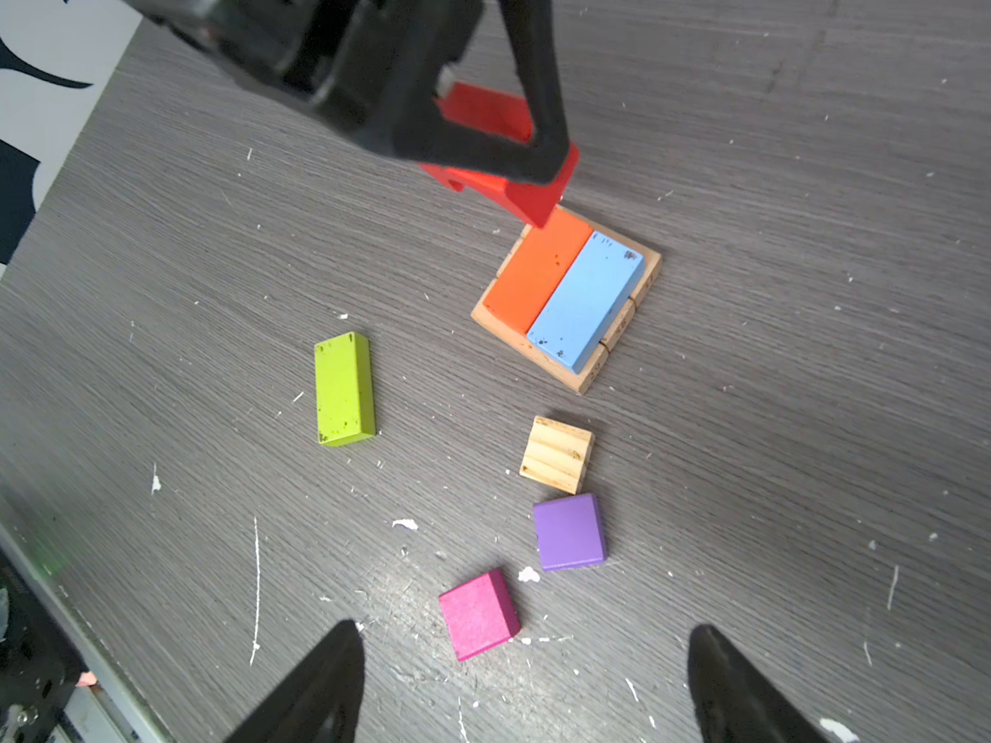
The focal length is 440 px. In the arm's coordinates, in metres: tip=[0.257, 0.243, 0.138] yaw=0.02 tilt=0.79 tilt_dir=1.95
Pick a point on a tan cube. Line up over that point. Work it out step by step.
Tan cube: pixel (557, 453)
Where the gripper would land: (613, 574)
Offset right in the picture ≈ -0.021 m
Offset up in the picture ≈ 0.052 m
Picture right, in the arm's axes = (cos(yaw), sin(yaw)) = (cos(0.02), sin(0.02)) = (1.000, 0.020)
Picture up, in the arm's axes = (-sin(yaw), cos(yaw)) = (-0.020, 1.000)
Move = offset right × picture right + offset up × picture up = -0.021 × (1.000, 0.020) + 0.052 × (-0.020, 1.000) = (-0.022, 0.052) m
New position = tip + move = (0.257, 0.243) + (-0.022, 0.052) = (0.235, 0.295) m
Length of the move = √((-0.022)² + 0.052²) = 0.056 m
Lined up already (within 0.02 m)? 0.056 ≥ 0.02, so no
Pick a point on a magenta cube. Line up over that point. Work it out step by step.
Magenta cube: pixel (478, 613)
Where the gripper would land: (613, 574)
Offset right in the picture ≈ -0.061 m
Offset up in the picture ≈ -0.016 m
Picture right, in the arm's axes = (cos(yaw), sin(yaw)) = (cos(0.02), sin(0.02)) = (1.000, 0.020)
Picture up, in the arm's axes = (-sin(yaw), cos(yaw)) = (-0.020, 1.000)
Move = offset right × picture right + offset up × picture up = -0.061 × (1.000, 0.020) + (-0.016) × (-0.020, 1.000) = (-0.061, -0.017) m
New position = tip + move = (0.257, 0.243) + (-0.061, -0.017) = (0.196, 0.226) m
Length of the move = √((-0.061)² + (-0.017)²) = 0.063 m
Lined up already (within 0.02 m)? 0.063 ≥ 0.02, so no
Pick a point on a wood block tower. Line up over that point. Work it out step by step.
Wood block tower: pixel (571, 298)
Where the gripper would land: (613, 574)
Offset right in the picture ≈ -0.008 m
Offset up in the picture ≈ 0.120 m
Picture right, in the arm's axes = (cos(yaw), sin(yaw)) = (cos(0.02), sin(0.02)) = (1.000, 0.020)
Picture up, in the arm's axes = (-sin(yaw), cos(yaw)) = (-0.020, 1.000)
Move = offset right × picture right + offset up × picture up = -0.008 × (1.000, 0.020) + 0.120 × (-0.020, 1.000) = (-0.010, 0.120) m
New position = tip + move = (0.257, 0.243) + (-0.010, 0.120) = (0.247, 0.363) m
Length of the move = √((-0.010)² + 0.120²) = 0.120 m
Lined up already (within 0.02 m)? 0.120 ≥ 0.02, so no
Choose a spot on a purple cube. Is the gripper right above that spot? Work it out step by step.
Purple cube: pixel (571, 532)
Where the gripper would land: (613, 574)
Offset right in the picture ≈ -0.016 m
Offset up in the picture ≈ 0.018 m
Picture right, in the arm's axes = (cos(yaw), sin(yaw)) = (cos(0.02), sin(0.02)) = (1.000, 0.020)
Picture up, in the arm's axes = (-sin(yaw), cos(yaw)) = (-0.020, 1.000)
Move = offset right × picture right + offset up × picture up = -0.016 × (1.000, 0.020) + 0.018 × (-0.020, 1.000) = (-0.016, 0.018) m
New position = tip + move = (0.257, 0.243) + (-0.016, 0.018) = (0.241, 0.261) m
Length of the move = √((-0.016)² + 0.018²) = 0.024 m
Lined up (within 0.02 m)? 0.024 ≥ 0.02, so no
